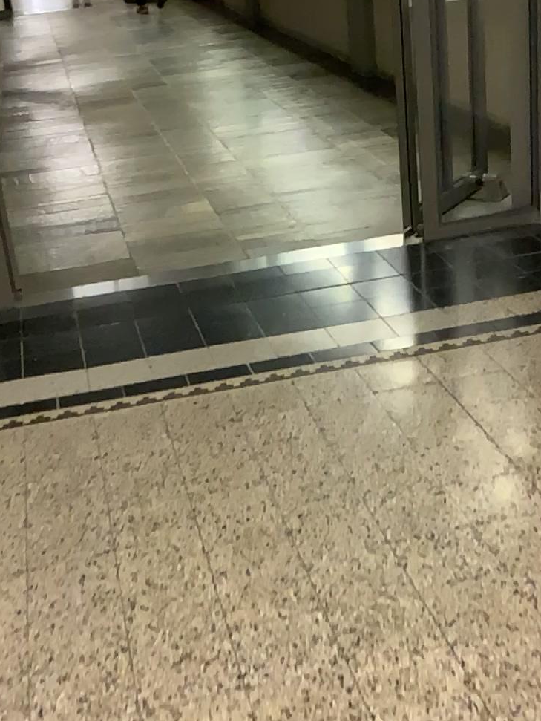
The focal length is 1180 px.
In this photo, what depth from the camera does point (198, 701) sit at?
2191 mm

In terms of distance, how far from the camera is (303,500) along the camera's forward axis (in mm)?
2893

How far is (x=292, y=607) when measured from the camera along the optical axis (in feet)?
8.06

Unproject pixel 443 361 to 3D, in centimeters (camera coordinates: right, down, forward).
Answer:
(53, 0, 360)

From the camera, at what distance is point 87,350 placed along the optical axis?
13.3 feet

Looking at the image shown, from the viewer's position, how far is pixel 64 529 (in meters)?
2.89

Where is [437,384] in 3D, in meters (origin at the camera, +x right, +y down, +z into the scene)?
(0.49, 0.07, 3.46)

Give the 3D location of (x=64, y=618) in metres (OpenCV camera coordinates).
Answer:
(-0.44, 0.55, 2.51)

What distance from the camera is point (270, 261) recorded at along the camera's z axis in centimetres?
471

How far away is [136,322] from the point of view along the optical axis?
4.23m

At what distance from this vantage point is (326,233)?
4977mm

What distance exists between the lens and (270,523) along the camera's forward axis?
2.81 meters
